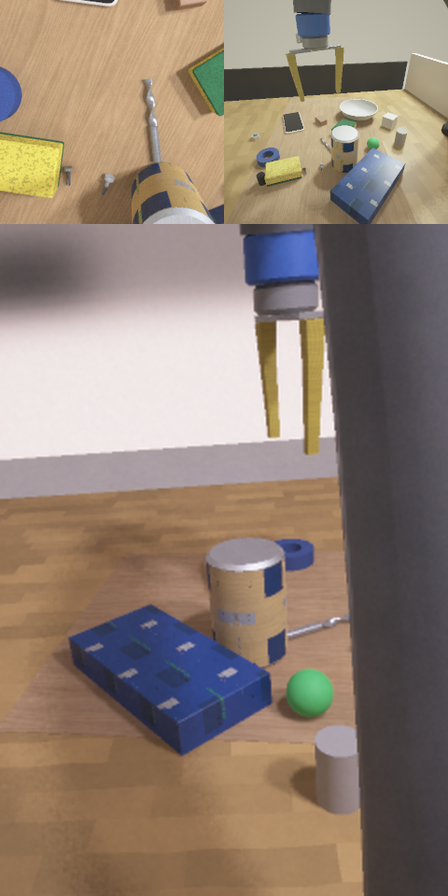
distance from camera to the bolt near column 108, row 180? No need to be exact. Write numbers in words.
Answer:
Thirty-two centimetres
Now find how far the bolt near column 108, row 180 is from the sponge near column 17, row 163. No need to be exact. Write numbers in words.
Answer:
Ten centimetres
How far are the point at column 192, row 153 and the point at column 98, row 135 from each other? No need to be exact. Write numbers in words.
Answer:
Eleven centimetres
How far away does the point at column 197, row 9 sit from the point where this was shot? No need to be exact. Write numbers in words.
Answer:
Twenty-nine centimetres
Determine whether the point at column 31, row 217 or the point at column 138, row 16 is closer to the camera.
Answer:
The point at column 138, row 16
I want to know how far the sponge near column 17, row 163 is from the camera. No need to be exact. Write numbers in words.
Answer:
Thirty centimetres
